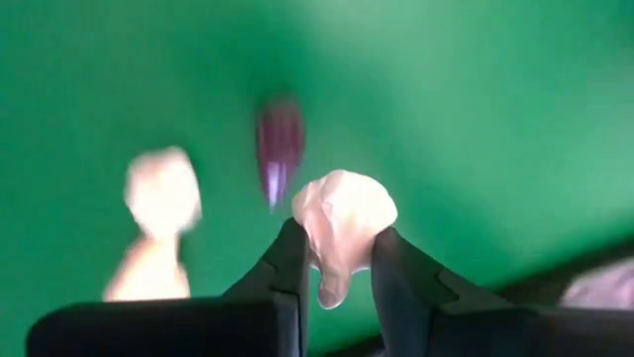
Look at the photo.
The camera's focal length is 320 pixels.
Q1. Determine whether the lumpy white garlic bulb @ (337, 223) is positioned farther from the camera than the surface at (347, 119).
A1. no

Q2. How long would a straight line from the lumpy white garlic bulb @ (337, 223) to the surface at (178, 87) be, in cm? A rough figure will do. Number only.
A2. 11

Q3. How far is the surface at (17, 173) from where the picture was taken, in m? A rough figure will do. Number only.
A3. 0.16

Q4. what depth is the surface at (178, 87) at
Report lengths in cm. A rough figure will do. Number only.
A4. 15

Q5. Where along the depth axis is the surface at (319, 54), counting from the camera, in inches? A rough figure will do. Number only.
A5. 6

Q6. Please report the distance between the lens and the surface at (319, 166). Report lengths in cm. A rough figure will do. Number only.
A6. 18

